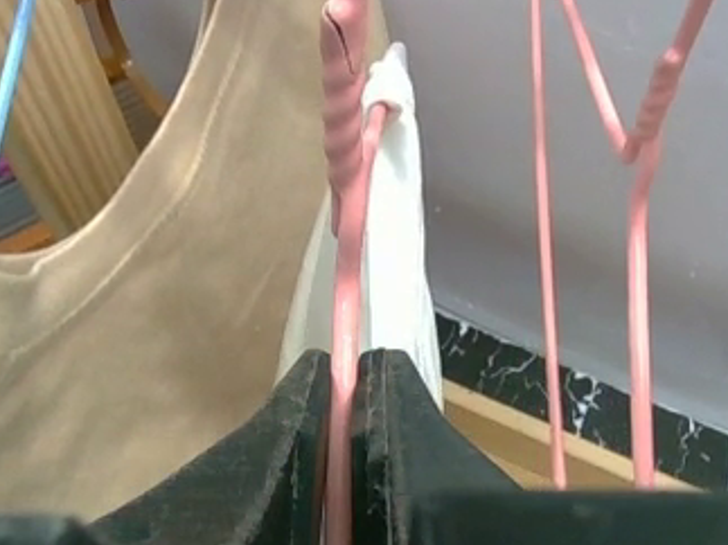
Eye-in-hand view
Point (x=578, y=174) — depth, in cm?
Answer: It's 59.7 cm away.
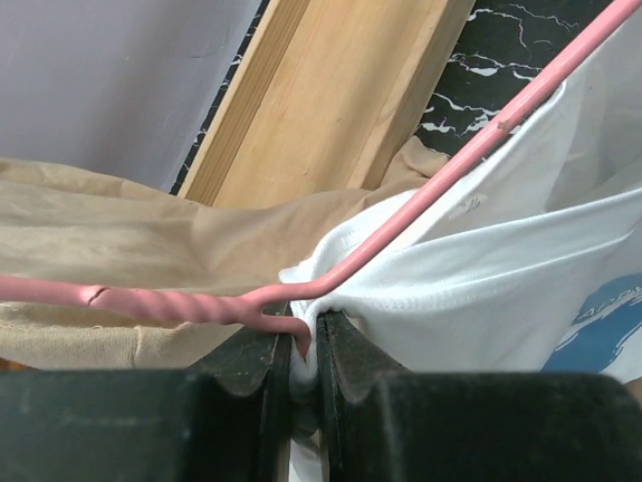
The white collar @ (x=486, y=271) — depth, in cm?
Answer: It's 14.6 cm away.
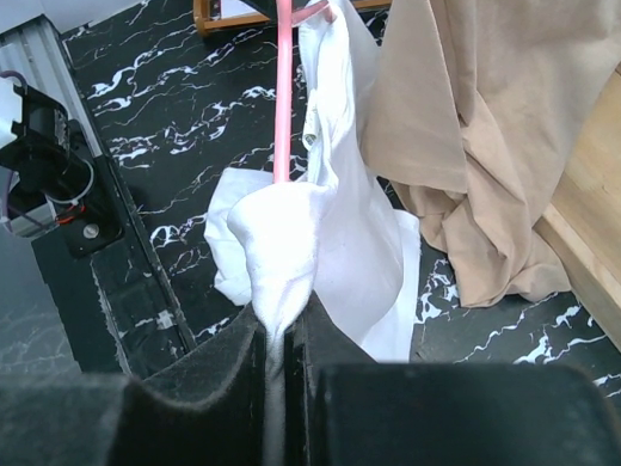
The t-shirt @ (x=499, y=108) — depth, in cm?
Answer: It's 46.1 cm away.
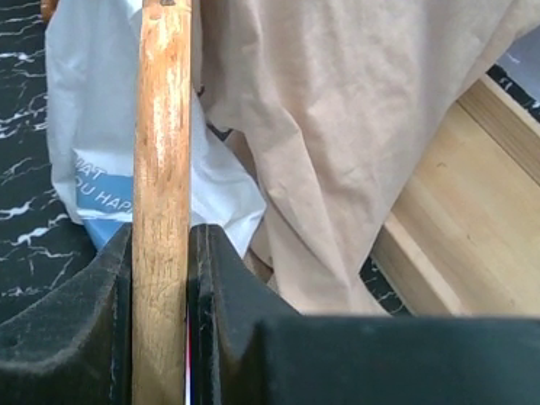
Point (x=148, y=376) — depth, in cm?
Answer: It's 10.5 cm away.
